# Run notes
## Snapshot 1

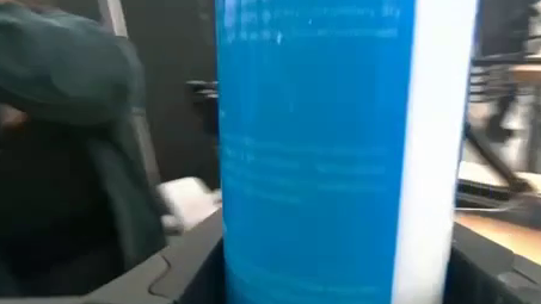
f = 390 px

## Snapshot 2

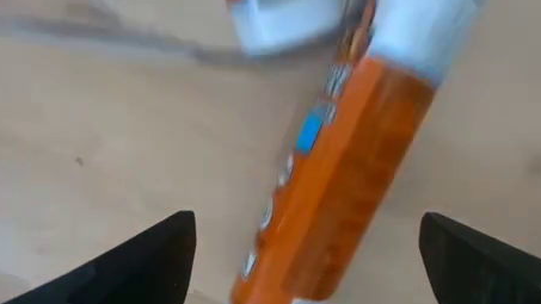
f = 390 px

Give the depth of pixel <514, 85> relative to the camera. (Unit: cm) 19.4 centimetres
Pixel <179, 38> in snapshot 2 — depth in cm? 22.3 centimetres
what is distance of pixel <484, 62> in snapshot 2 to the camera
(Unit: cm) 19.6 centimetres
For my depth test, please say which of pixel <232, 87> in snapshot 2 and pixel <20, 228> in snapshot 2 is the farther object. Pixel <20, 228> in snapshot 2
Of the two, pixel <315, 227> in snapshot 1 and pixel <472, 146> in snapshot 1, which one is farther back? Pixel <472, 146> in snapshot 1
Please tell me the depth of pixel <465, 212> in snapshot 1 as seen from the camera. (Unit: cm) 59.1 centimetres
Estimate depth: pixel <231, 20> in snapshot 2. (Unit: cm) 21.6 centimetres
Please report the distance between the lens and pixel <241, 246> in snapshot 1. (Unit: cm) 7.3 centimetres
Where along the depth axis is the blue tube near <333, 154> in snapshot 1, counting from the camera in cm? 6.4 centimetres
